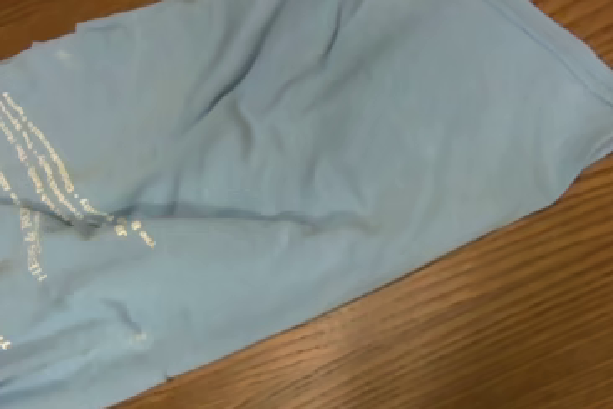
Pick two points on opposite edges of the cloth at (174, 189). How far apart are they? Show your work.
True size: about 21.8 cm
Endpoints: (97, 20), (246, 345)
Apparent size = sqrt((246 - 97)^2 + (345 - 20)^2) = 358 px
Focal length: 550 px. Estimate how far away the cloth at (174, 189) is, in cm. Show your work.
Depth = focal length * true size / apparent size = 550 * 21.8 / 358 = 33.5 cm
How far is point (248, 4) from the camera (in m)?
0.315
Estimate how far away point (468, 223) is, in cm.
28.7
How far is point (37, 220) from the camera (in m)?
0.330
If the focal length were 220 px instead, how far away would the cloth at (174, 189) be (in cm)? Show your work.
Depth = focal length * true size / apparent size = 220 * 21.8 / 358 = 13.4 cm
